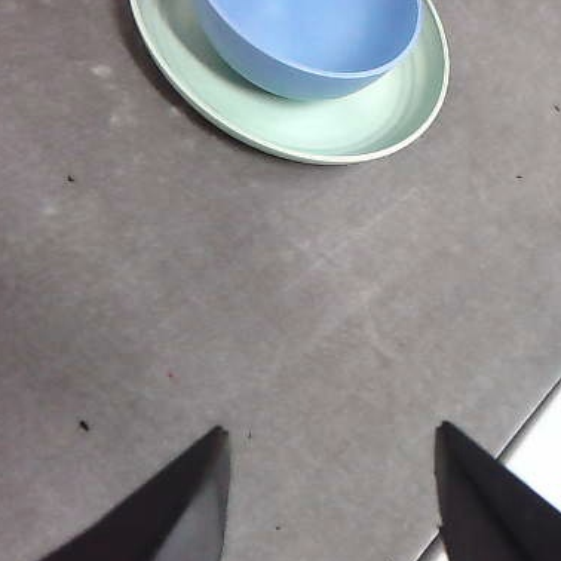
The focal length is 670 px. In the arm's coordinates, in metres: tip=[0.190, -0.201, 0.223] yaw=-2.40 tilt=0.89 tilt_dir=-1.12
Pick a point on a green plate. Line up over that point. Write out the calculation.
Green plate: at (368, 125)
Where the gripper would land: (181, 557)
Offset right in the image ~ 0.088 m
Offset up in the image ~ 0.250 m
Image right, in the arm's axes = (cos(yaw), sin(yaw)) = (cos(-2.40), sin(-2.40)) = (-0.737, -0.675)
Image up, in the arm's axes = (-sin(yaw), cos(yaw)) = (0.675, -0.737)
Move = offset right * image right + offset up * image up = 0.088 * (-0.737, -0.675) + 0.250 * (0.675, -0.737) = (0.104, -0.244) m
Target = tip + move = (0.190, -0.201) + (0.104, -0.244) = (0.294, -0.445) m
Length of the move = sqrt(0.104**2 + (-0.244)**2) = 0.265 m
Already lined up (within 0.02 m)? 0.265 >= 0.02, so no
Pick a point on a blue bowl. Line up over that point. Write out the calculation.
Blue bowl: at (312, 8)
Where the gripper would land: (181, 557)
Offset right in the image ~ 0.047 m
Offset up in the image ~ 0.325 m
Image right, in the arm's axes = (cos(yaw), sin(yaw)) = (cos(-2.40), sin(-2.40)) = (-0.737, -0.675)
Image up, in the arm's axes = (-sin(yaw), cos(yaw)) = (0.675, -0.737)
Move = offset right * image right + offset up * image up = 0.047 * (-0.737, -0.675) + 0.325 * (0.675, -0.737) = (0.185, -0.271) m
Target = tip + move = (0.190, -0.201) + (0.185, -0.271) = (0.375, -0.472) m
Length of the move = sqrt(0.185**2 + (-0.271)**2) = 0.328 m
Already lined up (within 0.02 m)? 0.328 >= 0.02, so no
